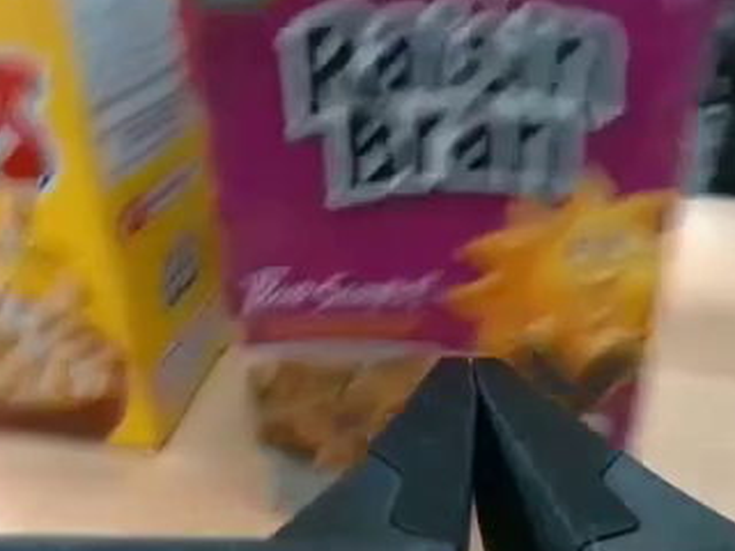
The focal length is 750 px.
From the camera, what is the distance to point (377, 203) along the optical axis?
4.59 inches

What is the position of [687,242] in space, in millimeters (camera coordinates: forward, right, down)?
(244, 108, -11)

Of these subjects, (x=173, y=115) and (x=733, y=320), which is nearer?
(x=173, y=115)

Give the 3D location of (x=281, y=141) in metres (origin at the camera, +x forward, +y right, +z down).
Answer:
(0.112, -0.013, -0.020)

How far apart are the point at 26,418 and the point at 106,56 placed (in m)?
0.088

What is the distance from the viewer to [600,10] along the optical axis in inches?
3.90

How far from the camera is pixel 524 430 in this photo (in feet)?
0.259

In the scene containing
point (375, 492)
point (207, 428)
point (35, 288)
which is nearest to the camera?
point (375, 492)

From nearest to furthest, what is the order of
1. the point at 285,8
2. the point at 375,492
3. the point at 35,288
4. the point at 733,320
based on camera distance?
the point at 375,492 < the point at 285,8 < the point at 35,288 < the point at 733,320

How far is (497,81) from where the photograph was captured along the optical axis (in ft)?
0.350

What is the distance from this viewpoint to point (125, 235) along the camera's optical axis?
5.85 inches

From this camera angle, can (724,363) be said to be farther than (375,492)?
Yes

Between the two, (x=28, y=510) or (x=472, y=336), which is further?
(x=28, y=510)

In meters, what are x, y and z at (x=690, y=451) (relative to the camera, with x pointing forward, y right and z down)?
(0.170, 0.075, 0.041)

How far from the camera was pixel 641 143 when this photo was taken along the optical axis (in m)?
0.107

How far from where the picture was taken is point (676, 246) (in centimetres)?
24.3

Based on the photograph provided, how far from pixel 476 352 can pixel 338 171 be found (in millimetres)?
41

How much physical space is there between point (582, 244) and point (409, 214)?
0.091 ft

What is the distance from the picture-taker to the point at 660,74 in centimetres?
10.2

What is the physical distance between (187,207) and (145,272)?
0.75 inches

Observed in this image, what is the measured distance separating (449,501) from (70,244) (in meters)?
0.109

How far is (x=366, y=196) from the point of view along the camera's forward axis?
0.116 m

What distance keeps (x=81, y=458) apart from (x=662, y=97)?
0.144 m
